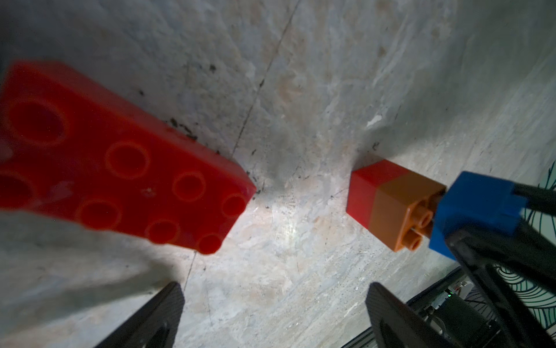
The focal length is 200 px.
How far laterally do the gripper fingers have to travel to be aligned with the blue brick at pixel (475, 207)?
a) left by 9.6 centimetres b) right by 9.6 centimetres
b
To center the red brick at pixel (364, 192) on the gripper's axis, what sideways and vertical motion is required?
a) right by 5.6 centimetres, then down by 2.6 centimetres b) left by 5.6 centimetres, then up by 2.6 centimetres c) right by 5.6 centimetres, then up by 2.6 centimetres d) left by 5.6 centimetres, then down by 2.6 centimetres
c
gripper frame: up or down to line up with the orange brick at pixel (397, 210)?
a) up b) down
a
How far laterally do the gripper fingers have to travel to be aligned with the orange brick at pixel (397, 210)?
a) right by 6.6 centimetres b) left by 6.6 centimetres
a
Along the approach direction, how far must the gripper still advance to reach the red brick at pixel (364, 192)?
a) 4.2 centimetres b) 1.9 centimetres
a
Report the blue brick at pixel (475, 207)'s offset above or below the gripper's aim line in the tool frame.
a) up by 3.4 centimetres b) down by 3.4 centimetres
a
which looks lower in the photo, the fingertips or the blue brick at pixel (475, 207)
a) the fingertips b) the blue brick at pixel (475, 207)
a
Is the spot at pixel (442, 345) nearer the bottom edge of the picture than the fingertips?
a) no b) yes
b
